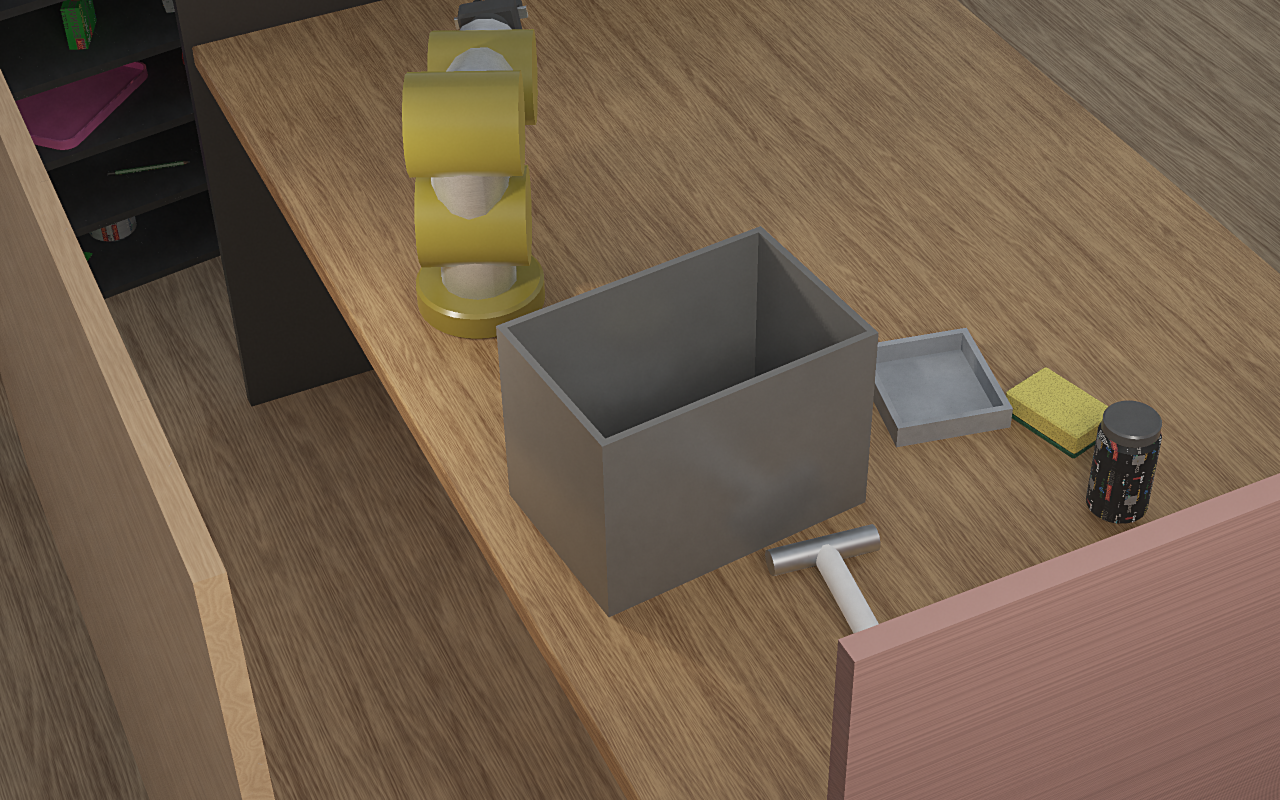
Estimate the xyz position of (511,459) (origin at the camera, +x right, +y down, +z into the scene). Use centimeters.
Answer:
(-12.8, 5.9, 204.0)

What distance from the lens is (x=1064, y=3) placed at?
404.4 centimetres

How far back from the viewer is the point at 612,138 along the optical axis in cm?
257.0

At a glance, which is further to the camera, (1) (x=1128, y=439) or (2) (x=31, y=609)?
(2) (x=31, y=609)

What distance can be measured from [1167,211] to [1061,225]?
13.2 cm

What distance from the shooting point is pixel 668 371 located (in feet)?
6.869

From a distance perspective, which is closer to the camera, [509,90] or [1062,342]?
[509,90]

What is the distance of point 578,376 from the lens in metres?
2.028

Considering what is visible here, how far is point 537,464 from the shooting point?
6.486 feet

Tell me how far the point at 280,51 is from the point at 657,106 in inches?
20.62

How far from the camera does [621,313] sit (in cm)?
200.9

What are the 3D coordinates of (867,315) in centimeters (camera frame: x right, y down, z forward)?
(25.5, -9.5, 229.5)

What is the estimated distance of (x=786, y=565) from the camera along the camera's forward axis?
197.7cm

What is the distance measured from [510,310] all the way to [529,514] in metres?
0.299

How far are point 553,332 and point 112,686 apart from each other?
3.182ft

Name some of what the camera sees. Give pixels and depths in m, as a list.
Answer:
- tray [937,388]: 2.194 m

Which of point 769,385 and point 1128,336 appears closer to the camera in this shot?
point 769,385

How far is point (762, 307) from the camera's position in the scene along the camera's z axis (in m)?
2.097
